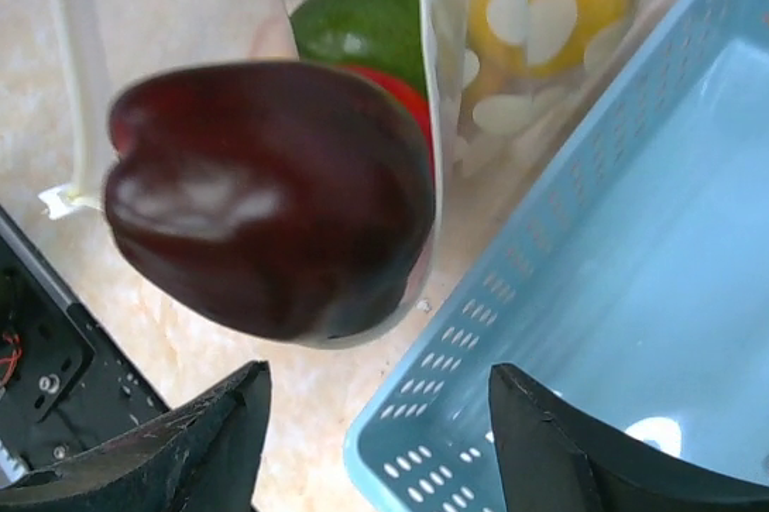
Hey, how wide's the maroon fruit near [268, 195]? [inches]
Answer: 3.1 in.
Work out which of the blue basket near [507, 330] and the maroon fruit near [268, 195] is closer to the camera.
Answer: The maroon fruit.
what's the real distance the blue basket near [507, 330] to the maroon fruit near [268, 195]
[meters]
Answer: 0.205 m.
